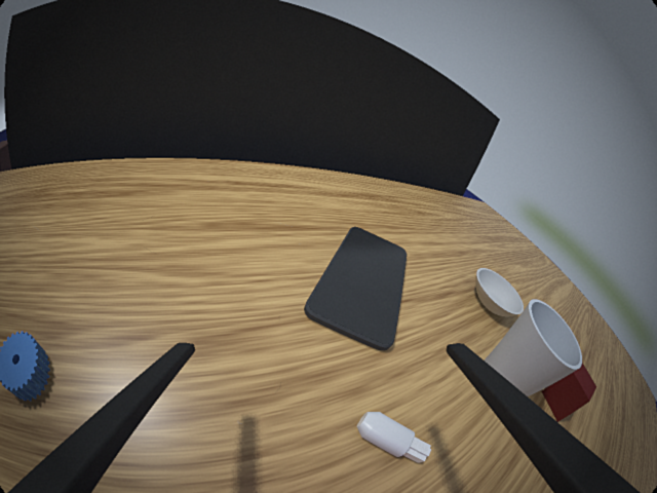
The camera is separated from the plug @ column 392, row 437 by 0.11 m.
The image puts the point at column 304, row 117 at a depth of 0.47 m.
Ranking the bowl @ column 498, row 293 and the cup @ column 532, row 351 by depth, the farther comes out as the bowl.
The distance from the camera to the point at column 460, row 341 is 0.20 m.
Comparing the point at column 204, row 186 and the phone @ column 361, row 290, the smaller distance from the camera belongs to the phone @ column 361, row 290.
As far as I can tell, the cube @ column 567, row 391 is 0.14 m from the camera.
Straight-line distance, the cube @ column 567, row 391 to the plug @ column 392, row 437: 0.20 m.
